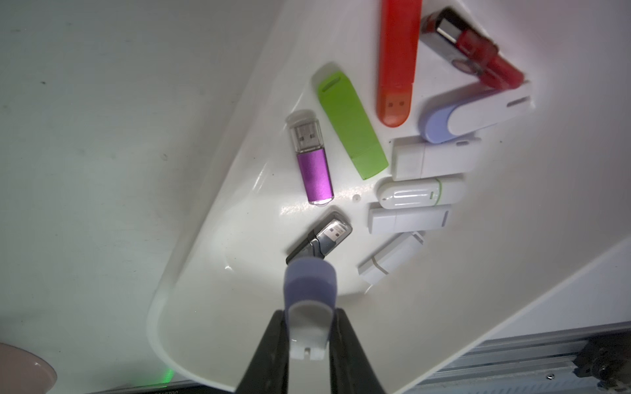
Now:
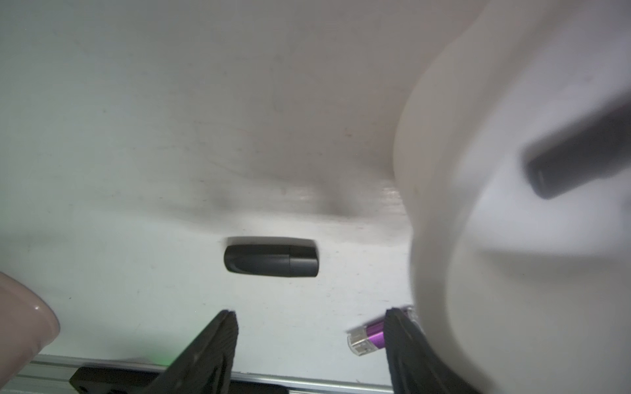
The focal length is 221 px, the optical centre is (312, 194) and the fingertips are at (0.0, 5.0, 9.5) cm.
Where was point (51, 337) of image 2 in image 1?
[51, 384]
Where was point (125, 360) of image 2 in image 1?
[115, 388]
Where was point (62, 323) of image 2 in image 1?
[58, 371]
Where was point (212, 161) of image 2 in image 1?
[132, 250]
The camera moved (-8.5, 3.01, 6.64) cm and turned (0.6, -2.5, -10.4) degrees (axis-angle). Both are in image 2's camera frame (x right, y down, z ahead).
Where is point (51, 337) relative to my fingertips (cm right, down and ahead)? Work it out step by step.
Match in image 1: (51, 384)
Lens distortion: small
With the camera's turn undone = (51, 384) rotated by (-0.6, 2.5, 10.4) degrees = (43, 331)
Disparity in x = 43 - 51 = -8 px, too small to triangulate
Depth by eye ≈ 17.2 cm
Right of the camera ≈ -20.4 cm
Down from the camera ≈ 10.4 cm
Offset = (right, down, depth) - fingertips = (-20.4, 10.4, 17.2) - (0.0, 5.0, 9.5) = (-20.4, 5.4, 7.7) cm
Between the fingers? no
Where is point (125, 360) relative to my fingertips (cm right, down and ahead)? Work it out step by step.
Match in image 1: (115, 388)
Lens distortion: small
With the camera's turn undone = (115, 388) rotated by (-0.6, 2.5, 10.4) degrees = (100, 347)
Disparity in x = 100 - 125 = -25 px
Pixels from centre = 100 - 312 = -212 px
Depth = (focal length * move right - pixels from centre * move ahead) / disparity = (221 * (-8.5) - (-212) * 6.64) / (-25) = (-1878.5 - (-1407.68)) / (-25) = -470.82 / (-25) = 18.8 cm
Right of the camera ≈ -16.0 cm
Down from the camera ≈ 13.2 cm
Offset = (right, down, depth) - fingertips = (-16.0, 13.2, 18.8) - (0.0, 5.0, 9.5) = (-16.0, 8.2, 9.3) cm
Between the fingers? no
